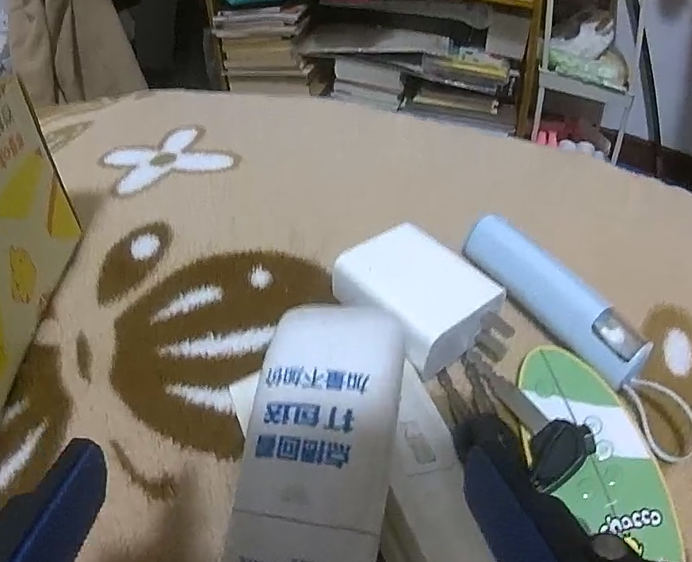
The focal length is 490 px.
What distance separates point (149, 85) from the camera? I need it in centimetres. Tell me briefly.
Point (149, 85) sits 104.8 cm from the camera.
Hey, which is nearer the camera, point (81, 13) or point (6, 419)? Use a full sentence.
Weighing point (81, 13) against point (6, 419) for camera distance, the nearer is point (6, 419).
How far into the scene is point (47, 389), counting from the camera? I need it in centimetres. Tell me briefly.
Point (47, 389) sits 19.4 cm from the camera.
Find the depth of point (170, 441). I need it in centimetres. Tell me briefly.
Point (170, 441) sits 18.0 cm from the camera.
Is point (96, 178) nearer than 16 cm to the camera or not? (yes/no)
no
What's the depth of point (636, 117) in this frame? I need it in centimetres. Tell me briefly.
The image puts point (636, 117) at a depth of 106.4 cm.
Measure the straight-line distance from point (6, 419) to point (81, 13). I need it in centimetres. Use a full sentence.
In the real scene, point (6, 419) and point (81, 13) are separated by 100.8 cm, point to point.
